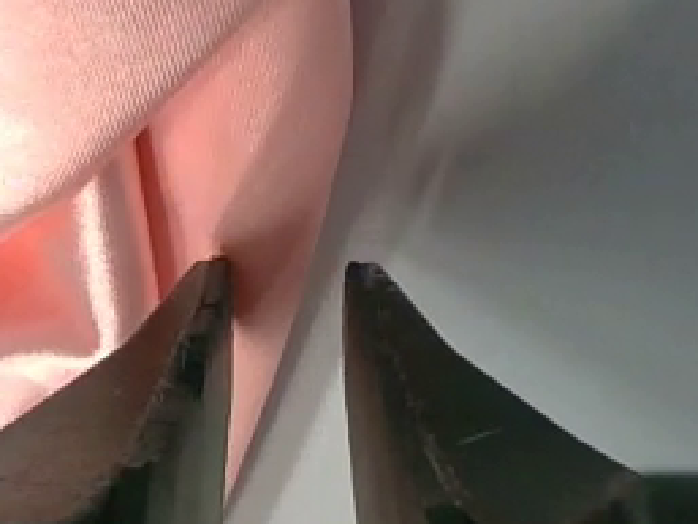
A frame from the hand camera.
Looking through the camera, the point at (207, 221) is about 15 cm away.
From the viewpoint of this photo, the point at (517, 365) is 15 cm away.
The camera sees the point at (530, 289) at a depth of 15 cm.
